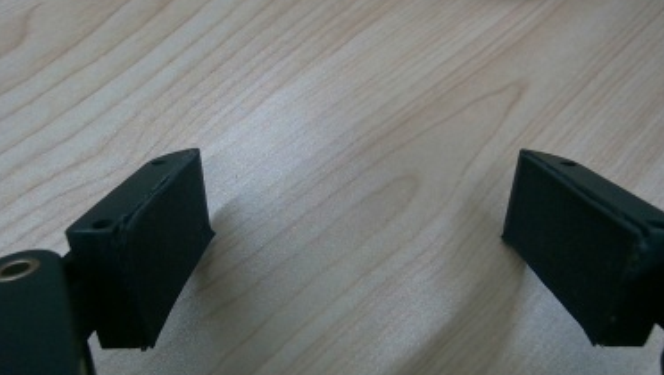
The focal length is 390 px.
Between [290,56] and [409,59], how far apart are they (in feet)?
0.13

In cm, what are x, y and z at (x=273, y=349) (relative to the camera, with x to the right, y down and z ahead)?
(-1.4, 3.9, 9.3)

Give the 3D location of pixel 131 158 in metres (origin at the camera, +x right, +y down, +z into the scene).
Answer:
(-0.058, -0.009, 0.112)

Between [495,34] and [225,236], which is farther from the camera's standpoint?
[495,34]

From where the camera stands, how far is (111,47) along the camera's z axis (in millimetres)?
128

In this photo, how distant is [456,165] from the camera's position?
0.11m

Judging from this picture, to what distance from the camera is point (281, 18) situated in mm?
134

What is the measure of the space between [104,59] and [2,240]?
6.2cm

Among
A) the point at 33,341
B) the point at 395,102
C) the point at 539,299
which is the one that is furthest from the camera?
the point at 395,102

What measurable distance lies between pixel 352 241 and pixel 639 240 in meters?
0.06

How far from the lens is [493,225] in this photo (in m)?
0.10

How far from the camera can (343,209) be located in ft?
0.35

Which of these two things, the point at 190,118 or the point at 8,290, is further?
the point at 190,118

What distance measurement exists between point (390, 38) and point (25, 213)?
0.12 m

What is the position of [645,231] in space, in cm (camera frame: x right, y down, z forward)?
(5.0, 0.7, 6.1)

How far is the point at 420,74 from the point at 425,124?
19mm

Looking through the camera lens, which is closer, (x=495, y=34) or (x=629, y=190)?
(x=629, y=190)

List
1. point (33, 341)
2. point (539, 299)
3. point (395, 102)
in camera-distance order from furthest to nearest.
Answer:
point (395, 102) > point (539, 299) > point (33, 341)

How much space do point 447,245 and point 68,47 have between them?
136 millimetres

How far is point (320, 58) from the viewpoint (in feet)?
0.42

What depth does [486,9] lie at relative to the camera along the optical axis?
5.40 inches

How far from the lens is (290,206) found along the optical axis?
0.11 metres

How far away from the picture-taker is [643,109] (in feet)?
0.40
